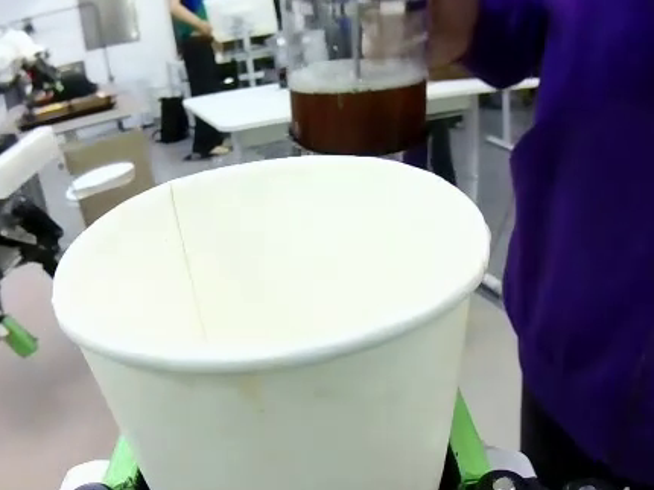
Q: What is the Euclidean distance between the spot at pixel (233,359) and the spot at pixel (61,9)?
[A] 5649 millimetres
[B] 1800 millimetres
[C] 2635 millimetres
[D] 3858 millimetres
A: [A]
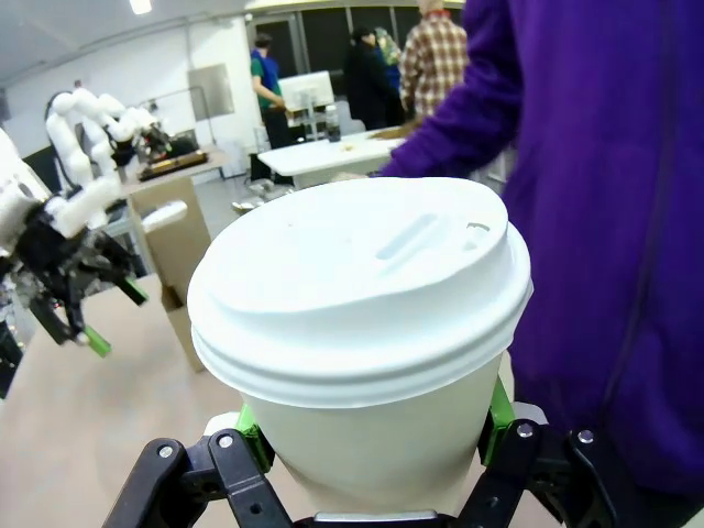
Q: What is the Euclidean distance between the cup near (362,320) and the spot at pixel (48,179)?
[A] 3058 millimetres
[B] 5620 millimetres
A: [A]
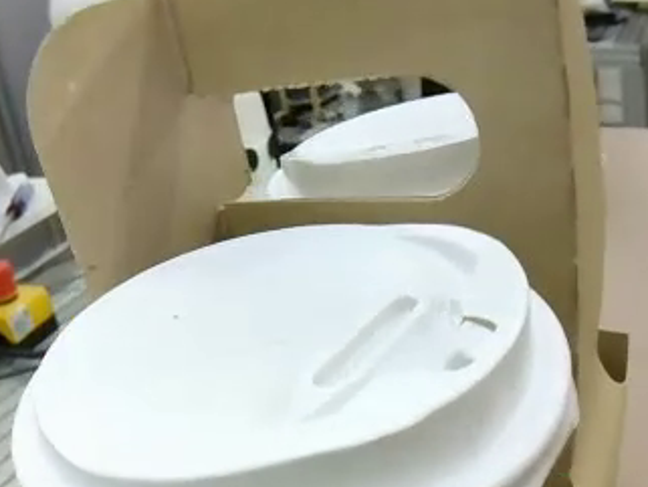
Q: What is the Euclidean distance between the carrier handle near (301,55) and the spot at pixel (634,19)?
[A] 713 millimetres
[B] 2243 millimetres
[C] 1264 millimetres
A: [B]
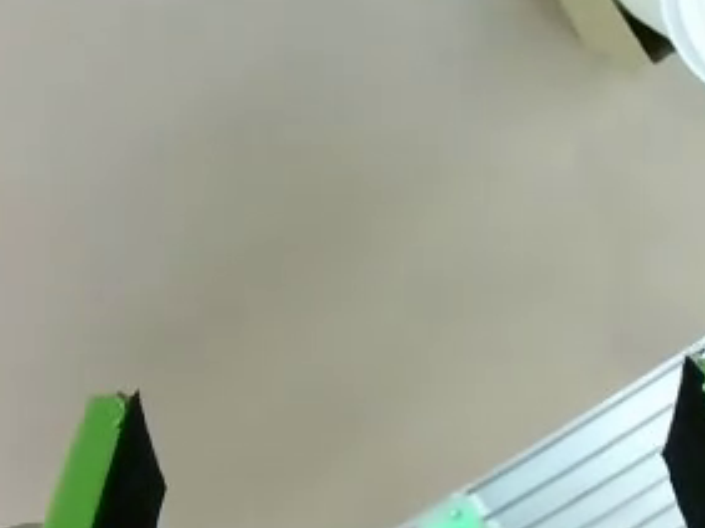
Q: What is the Euclidean distance between the spot at pixel (392,322) and the spot at pixel (90,95)?
[A] 345 millimetres
[B] 191 millimetres
[C] 622 millimetres
[D] 106 millimetres
A: [B]
